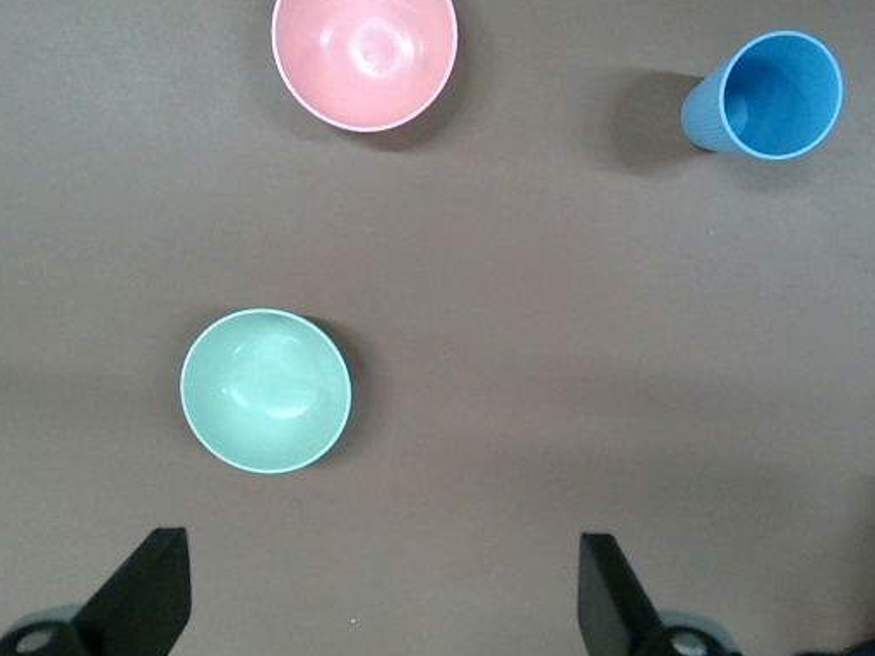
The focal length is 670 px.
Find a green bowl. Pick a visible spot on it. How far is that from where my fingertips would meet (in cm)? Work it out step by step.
Where the fingertips would meet: pixel (390, 547), depth: about 16.4 cm
Green bowl: pixel (264, 387), depth: about 57.4 cm
Ahead = object depth - fingertip depth = 57.4 - 16.4 = 41.0 cm
Right of the fingertips: about -13.6 cm
Down from the fingertips: about 1.1 cm
Total distance = sqrt(ahead^2 + right^2 + down^2) = sqrt(41.0^2 + (-13.6)^2 + 1.1^2) = 43.2 cm
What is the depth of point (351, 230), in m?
0.56
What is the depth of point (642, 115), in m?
0.54
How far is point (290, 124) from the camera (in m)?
0.54
